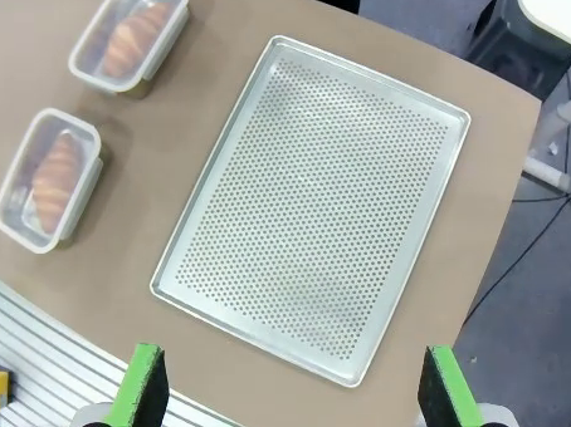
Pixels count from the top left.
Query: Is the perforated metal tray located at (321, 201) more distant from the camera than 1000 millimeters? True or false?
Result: false
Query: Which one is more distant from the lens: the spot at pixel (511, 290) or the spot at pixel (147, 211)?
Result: the spot at pixel (511, 290)
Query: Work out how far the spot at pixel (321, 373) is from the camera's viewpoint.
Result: 561 millimeters
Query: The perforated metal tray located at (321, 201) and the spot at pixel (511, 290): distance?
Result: 1137 millimeters
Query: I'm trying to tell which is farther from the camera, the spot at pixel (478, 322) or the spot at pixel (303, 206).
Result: the spot at pixel (478, 322)
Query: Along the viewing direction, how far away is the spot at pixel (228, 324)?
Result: 588 millimeters
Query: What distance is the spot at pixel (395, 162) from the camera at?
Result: 602 millimeters
